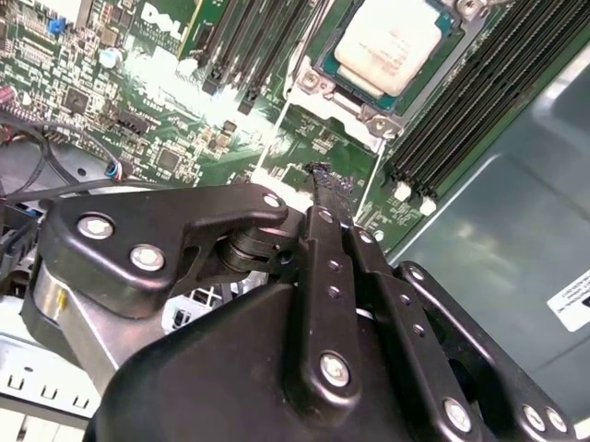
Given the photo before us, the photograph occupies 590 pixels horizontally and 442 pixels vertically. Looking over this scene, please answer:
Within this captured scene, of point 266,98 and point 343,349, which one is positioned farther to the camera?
point 266,98

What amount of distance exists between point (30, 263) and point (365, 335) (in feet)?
0.719

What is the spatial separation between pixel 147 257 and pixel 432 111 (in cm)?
18.5

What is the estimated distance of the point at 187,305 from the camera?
0.627ft

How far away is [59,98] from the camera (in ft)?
0.673

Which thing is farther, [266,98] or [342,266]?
[266,98]

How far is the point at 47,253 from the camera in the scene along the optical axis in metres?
0.068

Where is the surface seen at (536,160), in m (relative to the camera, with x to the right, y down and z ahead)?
(0.126, -0.030, 0.187)

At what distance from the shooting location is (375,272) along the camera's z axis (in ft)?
0.343

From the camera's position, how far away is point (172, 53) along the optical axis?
193 mm

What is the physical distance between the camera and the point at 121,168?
211 millimetres

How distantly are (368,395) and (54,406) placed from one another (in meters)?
0.238

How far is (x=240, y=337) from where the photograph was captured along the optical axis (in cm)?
6.8

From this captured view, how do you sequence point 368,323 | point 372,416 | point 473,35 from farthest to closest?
point 473,35, point 368,323, point 372,416

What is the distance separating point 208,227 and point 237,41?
0.131 meters

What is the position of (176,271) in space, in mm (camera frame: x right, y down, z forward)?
(-23, 10, 73)

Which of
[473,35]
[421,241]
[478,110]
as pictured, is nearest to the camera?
[473,35]

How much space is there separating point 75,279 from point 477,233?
0.196m

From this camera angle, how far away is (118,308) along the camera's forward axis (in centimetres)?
6.8

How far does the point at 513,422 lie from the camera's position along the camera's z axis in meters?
0.078

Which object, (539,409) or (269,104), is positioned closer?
(539,409)

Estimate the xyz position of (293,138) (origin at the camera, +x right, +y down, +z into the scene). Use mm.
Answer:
(0, -48, 218)

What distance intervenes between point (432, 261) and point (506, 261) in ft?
0.167
